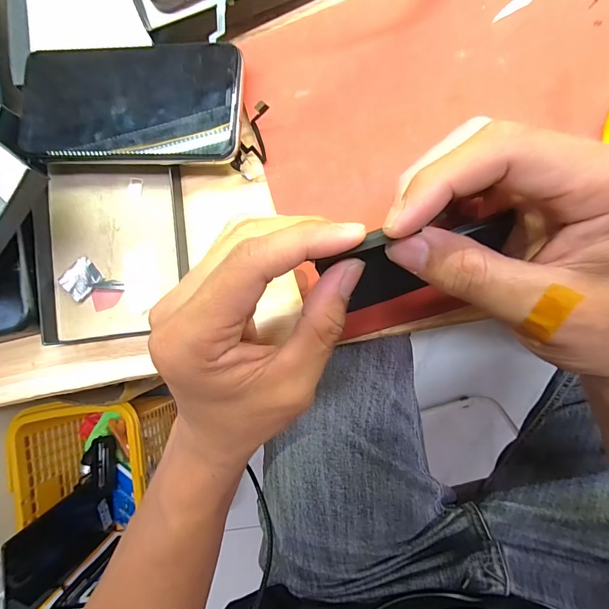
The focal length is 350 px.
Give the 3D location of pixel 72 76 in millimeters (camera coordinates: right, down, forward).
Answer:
(-141, -139, 213)

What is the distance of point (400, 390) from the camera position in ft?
0.997

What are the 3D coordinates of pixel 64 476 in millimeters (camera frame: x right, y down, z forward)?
(-482, 346, 702)

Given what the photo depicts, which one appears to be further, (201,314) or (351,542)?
(351,542)

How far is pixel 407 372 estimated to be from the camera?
12.48 inches

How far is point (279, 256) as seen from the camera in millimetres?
125

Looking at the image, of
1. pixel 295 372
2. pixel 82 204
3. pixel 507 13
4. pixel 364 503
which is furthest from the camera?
pixel 364 503

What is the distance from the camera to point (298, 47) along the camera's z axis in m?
0.215

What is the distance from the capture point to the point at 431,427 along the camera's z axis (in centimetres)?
90.8

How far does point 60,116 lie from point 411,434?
364mm

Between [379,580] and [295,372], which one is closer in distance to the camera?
[295,372]

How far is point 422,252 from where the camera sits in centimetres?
14.1

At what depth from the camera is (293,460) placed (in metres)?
0.297

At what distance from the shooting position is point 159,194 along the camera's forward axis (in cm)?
23.0

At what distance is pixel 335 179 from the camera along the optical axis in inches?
8.20

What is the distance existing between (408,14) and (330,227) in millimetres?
165

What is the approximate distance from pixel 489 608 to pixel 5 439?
0.757 m

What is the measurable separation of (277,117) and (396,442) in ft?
0.899

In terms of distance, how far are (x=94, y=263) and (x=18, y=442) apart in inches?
24.39

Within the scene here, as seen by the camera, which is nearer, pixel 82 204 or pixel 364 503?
pixel 82 204

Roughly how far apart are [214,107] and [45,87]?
0.112 meters

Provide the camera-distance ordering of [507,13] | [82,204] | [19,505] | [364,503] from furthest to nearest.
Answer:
[19,505], [364,503], [82,204], [507,13]

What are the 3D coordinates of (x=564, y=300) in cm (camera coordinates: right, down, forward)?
(8.9, -0.1, 11.9)
